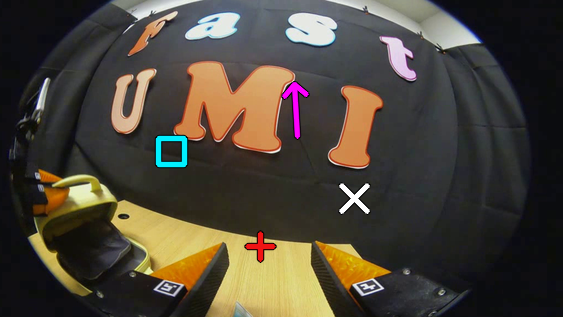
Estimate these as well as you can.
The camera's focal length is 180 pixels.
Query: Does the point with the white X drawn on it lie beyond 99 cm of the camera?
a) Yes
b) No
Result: b
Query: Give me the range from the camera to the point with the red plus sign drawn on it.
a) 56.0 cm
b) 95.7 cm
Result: a
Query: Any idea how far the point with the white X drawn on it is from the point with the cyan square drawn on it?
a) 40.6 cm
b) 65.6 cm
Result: b
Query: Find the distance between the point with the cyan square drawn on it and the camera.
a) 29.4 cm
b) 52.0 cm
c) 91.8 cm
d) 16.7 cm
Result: b
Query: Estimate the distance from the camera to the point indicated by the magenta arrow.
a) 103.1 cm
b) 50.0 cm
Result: b
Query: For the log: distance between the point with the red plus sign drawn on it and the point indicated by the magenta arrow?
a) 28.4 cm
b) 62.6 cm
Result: b
